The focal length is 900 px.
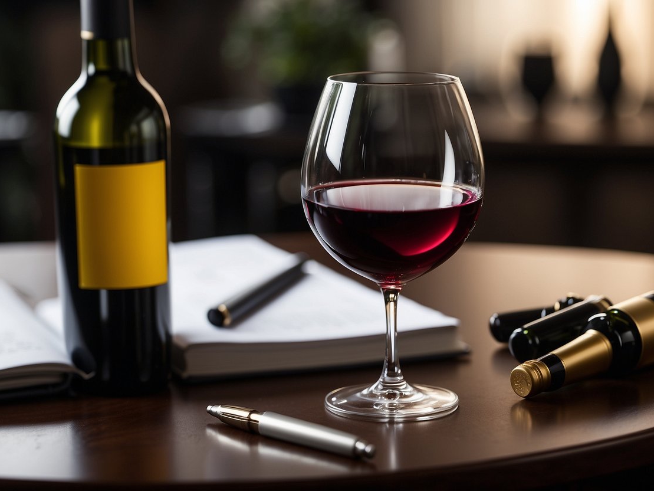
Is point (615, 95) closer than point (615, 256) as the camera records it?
No

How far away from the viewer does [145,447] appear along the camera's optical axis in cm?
70

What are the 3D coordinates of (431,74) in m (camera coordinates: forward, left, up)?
(0.80, -0.09, 0.15)

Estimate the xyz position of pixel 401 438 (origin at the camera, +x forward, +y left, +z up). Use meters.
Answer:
(0.70, -0.06, -0.15)

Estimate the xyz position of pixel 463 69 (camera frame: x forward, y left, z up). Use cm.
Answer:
(404, -61, 79)

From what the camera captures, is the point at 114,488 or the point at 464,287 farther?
the point at 464,287

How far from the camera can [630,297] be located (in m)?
1.13

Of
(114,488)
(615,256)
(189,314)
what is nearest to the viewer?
(114,488)

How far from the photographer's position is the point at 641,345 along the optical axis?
0.83 m

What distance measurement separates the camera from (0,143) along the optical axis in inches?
149

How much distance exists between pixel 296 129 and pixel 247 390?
2.13m

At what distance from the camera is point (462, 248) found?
1535mm

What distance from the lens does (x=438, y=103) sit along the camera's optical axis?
2.42 ft

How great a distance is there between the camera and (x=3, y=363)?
0.81m

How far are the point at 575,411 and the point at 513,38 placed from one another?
3720 millimetres

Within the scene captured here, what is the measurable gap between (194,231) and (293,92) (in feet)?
2.50

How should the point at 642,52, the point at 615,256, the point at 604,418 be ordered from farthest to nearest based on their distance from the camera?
the point at 642,52 → the point at 615,256 → the point at 604,418

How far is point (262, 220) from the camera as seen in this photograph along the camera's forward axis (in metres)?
3.05

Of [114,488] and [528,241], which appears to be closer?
[114,488]

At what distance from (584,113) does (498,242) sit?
2.48 feet

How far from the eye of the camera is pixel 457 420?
745 millimetres

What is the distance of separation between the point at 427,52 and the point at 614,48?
164 cm

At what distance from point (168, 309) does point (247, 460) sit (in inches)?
8.8
